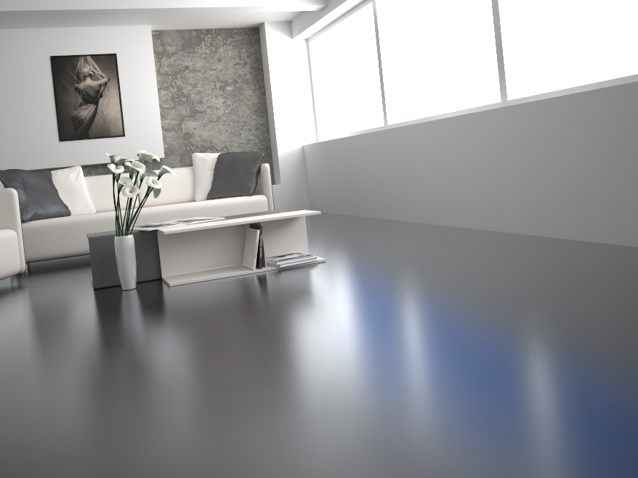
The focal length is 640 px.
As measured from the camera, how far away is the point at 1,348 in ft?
8.52

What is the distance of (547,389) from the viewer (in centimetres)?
165

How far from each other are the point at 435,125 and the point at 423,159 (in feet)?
1.22

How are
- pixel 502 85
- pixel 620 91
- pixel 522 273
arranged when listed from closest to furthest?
pixel 522 273 → pixel 620 91 → pixel 502 85

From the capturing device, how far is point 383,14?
6.31 meters

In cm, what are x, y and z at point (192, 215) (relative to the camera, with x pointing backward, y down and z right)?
(-550, -20, -109)

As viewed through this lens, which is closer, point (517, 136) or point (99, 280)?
point (99, 280)

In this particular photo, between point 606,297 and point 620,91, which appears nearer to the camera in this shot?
point 606,297

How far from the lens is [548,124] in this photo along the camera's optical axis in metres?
3.95

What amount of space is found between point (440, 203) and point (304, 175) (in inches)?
131

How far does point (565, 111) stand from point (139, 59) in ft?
17.7

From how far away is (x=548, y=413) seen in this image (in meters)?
1.51

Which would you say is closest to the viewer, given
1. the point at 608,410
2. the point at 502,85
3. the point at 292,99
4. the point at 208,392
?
the point at 608,410

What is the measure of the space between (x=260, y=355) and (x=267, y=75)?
258 inches

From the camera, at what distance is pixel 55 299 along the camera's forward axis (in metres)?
3.59

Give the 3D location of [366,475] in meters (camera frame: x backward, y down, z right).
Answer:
(-1.30, 0.46, 0.09)

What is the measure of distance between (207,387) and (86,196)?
4.21 meters

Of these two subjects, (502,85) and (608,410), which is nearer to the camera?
(608,410)

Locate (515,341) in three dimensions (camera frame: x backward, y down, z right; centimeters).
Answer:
(-206, 32, 61)

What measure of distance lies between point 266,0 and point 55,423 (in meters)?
5.81

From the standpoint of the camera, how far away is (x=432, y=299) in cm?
272

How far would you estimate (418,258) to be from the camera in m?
3.79

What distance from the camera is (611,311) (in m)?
2.29
